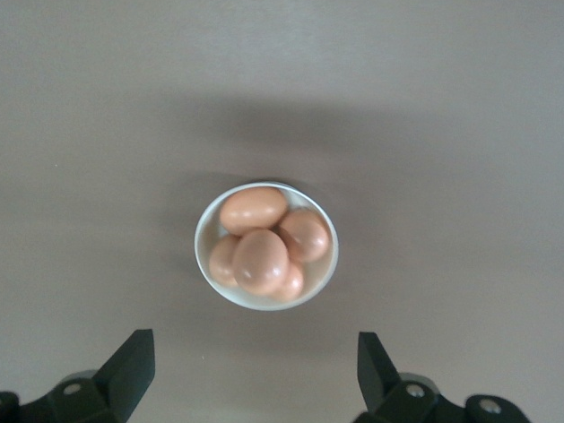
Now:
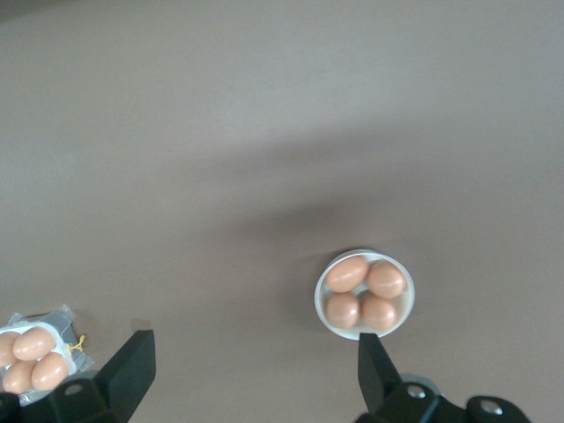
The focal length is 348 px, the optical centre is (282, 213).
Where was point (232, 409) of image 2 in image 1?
[61, 350]
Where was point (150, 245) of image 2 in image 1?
out of view
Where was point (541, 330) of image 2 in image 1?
[468, 346]
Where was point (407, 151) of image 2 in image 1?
[393, 59]
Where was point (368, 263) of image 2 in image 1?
[287, 206]
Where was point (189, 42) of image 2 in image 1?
out of view
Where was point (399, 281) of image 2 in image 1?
[322, 242]
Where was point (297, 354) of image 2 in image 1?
[163, 302]
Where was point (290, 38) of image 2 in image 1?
out of view
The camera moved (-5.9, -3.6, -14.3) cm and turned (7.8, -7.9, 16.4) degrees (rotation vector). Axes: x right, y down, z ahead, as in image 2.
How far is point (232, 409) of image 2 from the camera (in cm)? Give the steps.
Match in image 1: (61, 350)
Lens distortion: small
Corrected for the turn = (61, 350) rotated by (-7.8, 7.9, -16.4) degrees = (162, 448)
Shift in x = 162 - 232 = -70 px
Pixels from centre = 162 - 282 = -120 px
Depth = (focal length · move right - pixels from centre · move ahead) / shift = (348 · (-5.9) - (-120) · (-14.3)) / (-70) = (-2053.2 - 1716) / (-70) = -3769.2 / (-70) = 53.8 cm
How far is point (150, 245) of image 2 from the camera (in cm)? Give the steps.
Match in image 1: out of view, so can't triangulate
Depth by eye ≈ 47.1 cm
